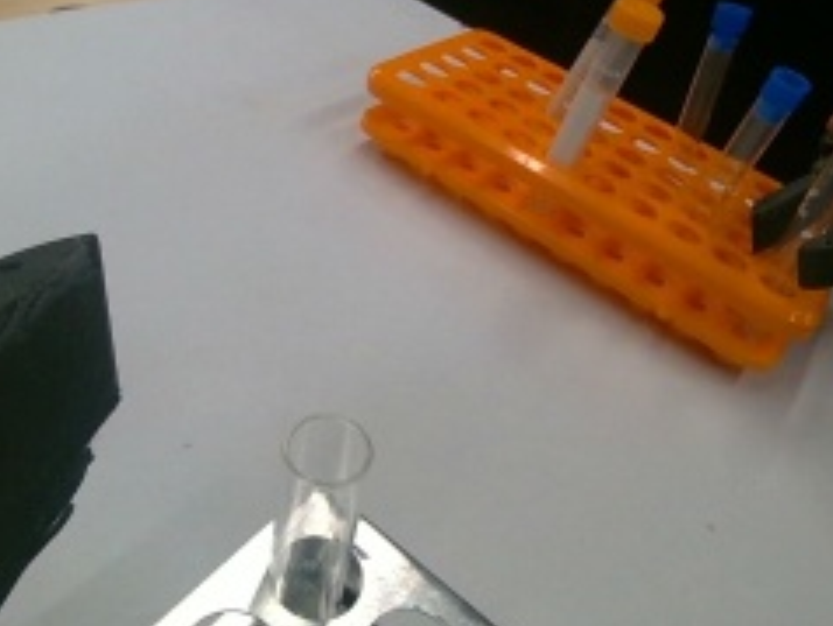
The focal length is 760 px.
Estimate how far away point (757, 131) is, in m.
0.323
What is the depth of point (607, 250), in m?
0.367
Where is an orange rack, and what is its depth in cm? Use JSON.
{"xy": [617, 215], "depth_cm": 34.5}
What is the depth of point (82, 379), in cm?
8.4
